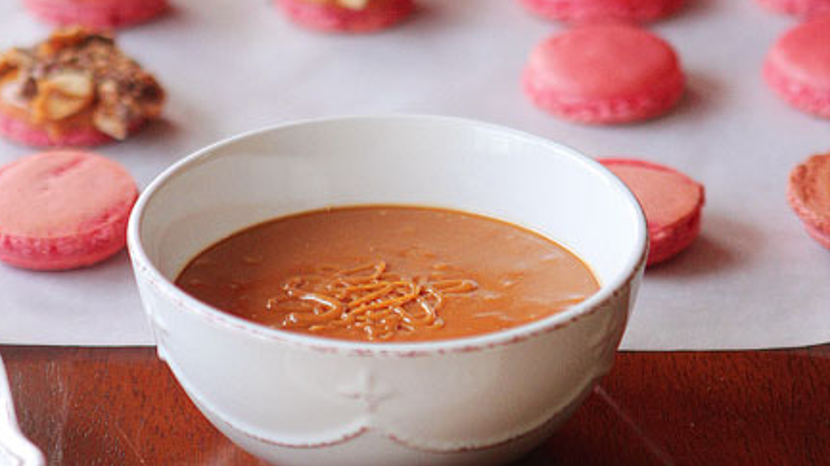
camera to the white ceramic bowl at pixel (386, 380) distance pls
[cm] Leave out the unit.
55.3
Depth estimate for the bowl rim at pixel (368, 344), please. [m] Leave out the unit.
0.550
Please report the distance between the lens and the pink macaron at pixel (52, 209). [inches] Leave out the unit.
28.3
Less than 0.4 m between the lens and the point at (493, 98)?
Nope
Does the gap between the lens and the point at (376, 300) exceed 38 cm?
Yep
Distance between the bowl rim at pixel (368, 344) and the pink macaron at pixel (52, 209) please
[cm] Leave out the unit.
19.9
